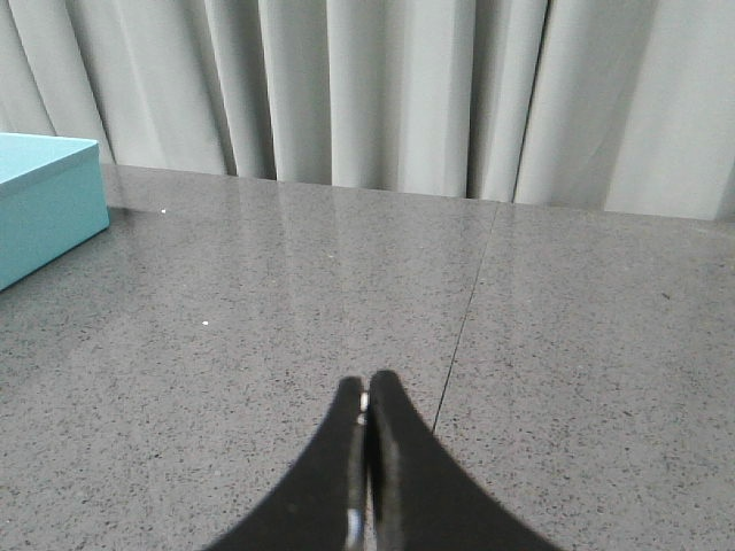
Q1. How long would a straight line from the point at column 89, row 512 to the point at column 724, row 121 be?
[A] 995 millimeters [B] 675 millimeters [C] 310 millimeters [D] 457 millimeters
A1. [B] 675 millimeters

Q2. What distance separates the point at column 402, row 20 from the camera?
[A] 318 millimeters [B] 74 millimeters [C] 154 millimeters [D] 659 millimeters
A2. [D] 659 millimeters

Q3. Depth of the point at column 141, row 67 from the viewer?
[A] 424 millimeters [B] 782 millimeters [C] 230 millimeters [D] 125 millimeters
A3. [B] 782 millimeters

